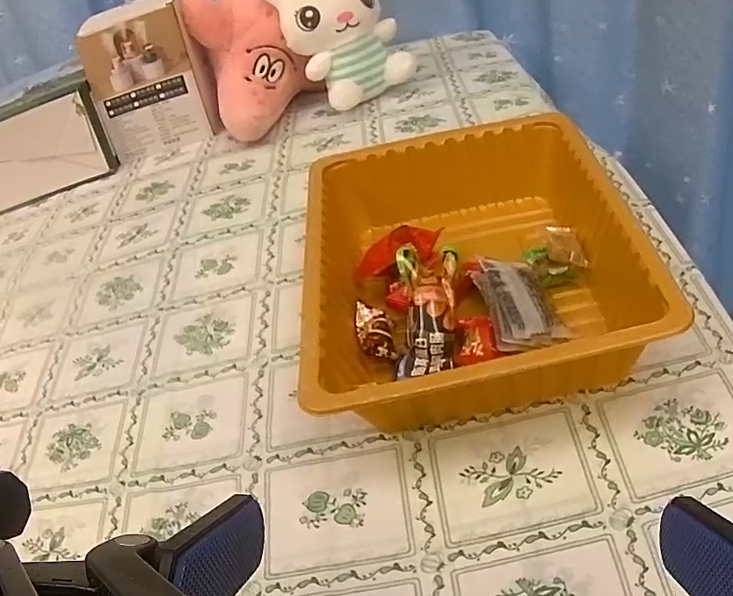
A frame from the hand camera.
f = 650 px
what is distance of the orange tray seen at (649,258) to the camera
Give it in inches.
14.1 inches
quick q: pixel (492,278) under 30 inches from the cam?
yes
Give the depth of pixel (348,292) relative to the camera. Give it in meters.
0.455 meters
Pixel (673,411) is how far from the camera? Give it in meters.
0.349 meters
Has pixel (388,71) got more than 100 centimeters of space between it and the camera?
no
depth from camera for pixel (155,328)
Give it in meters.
0.527 meters
